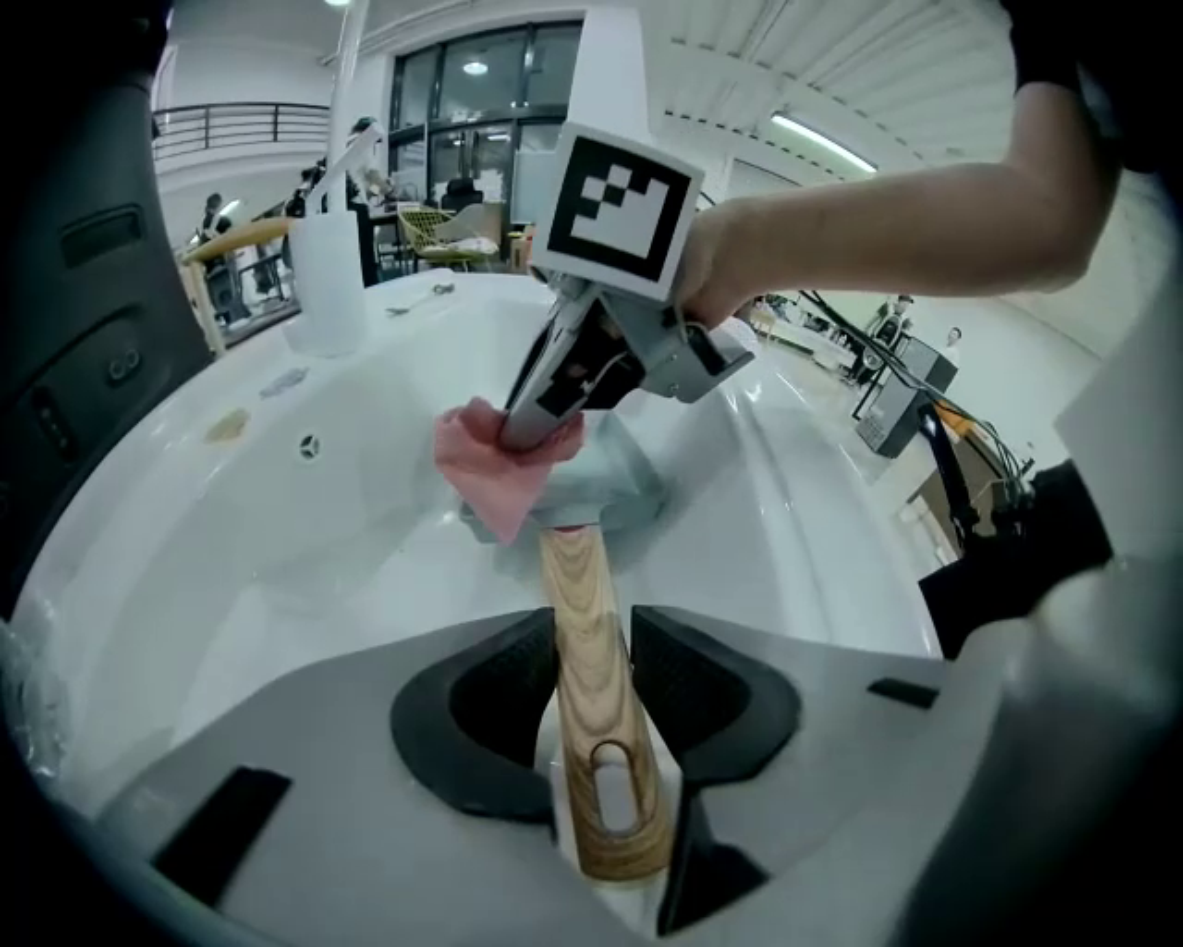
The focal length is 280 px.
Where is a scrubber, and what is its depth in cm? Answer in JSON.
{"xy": [485, 468], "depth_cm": 18.2}
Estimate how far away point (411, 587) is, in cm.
20.0
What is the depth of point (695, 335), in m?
0.161
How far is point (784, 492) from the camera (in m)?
0.131
